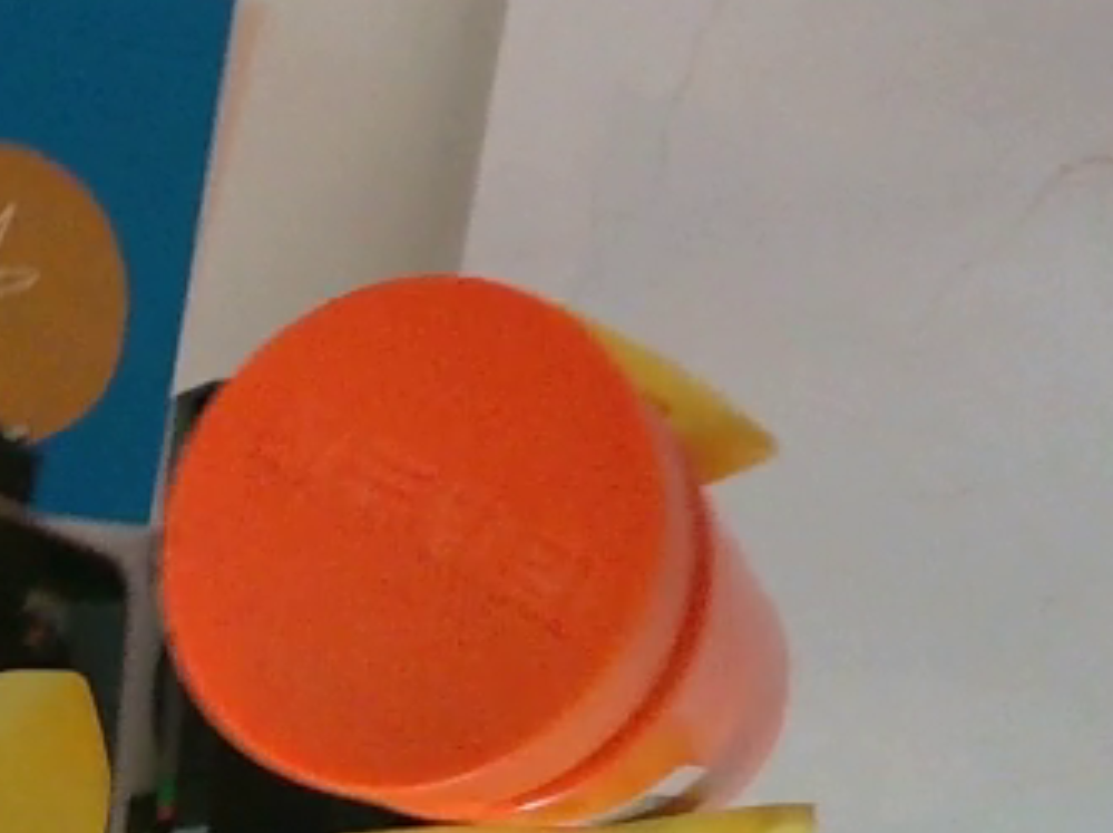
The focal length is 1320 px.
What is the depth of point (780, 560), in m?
0.483
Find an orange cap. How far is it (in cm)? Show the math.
Position in the image: (432, 546)
Edges: (348, 791), (514, 293)
Size in the image = sqrt((514 - 348)^2 + (791 - 293)^2) = 525 px
Actual size ≈ 4.8 cm
Distance from the camera = focal length * actual size / size in the image = 1320 * 4.8 / 525 = 12.1 cm
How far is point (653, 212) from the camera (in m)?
0.587
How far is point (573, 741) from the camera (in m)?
0.119
